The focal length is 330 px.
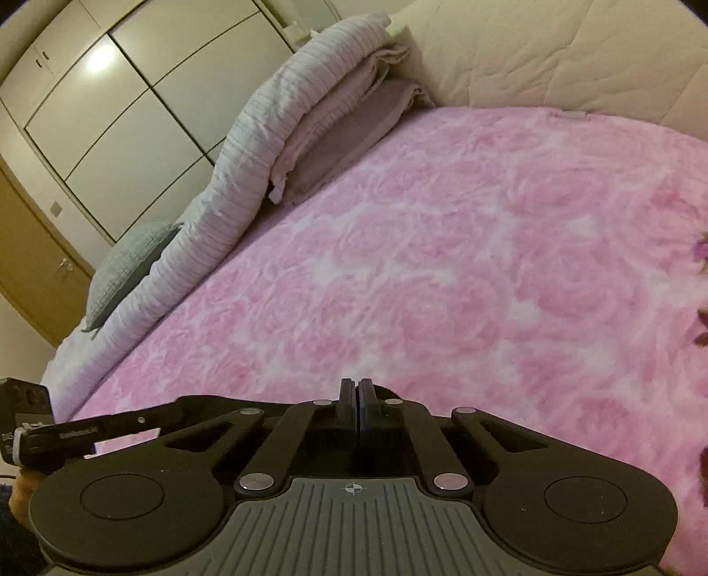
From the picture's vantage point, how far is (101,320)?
73.0 cm

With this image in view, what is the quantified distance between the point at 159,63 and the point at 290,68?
1.694 m

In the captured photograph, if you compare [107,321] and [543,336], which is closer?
[543,336]

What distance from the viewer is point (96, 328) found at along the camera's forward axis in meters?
0.747

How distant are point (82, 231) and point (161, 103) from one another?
105.5 cm

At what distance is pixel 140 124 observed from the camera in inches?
60.24

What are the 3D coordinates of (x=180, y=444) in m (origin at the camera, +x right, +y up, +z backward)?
(-0.046, -0.036, -0.071)

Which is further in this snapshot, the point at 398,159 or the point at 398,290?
the point at 398,159

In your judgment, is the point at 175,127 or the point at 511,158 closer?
the point at 511,158

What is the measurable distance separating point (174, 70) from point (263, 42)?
1.958ft

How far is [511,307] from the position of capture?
21.7 centimetres

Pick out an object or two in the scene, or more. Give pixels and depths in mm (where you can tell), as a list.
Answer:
- pink blanket (443,266): 294 mm
- grey pillow (128,262): 779 mm
- wardrobe (111,111): 1386 mm
- door (36,257)

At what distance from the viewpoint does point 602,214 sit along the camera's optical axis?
207mm

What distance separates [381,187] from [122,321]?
0.723 m

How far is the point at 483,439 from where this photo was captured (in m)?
0.069

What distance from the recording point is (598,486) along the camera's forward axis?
0.046 m

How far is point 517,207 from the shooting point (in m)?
0.281

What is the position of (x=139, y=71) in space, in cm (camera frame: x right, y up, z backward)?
(-137.5, 148.2, -132.1)
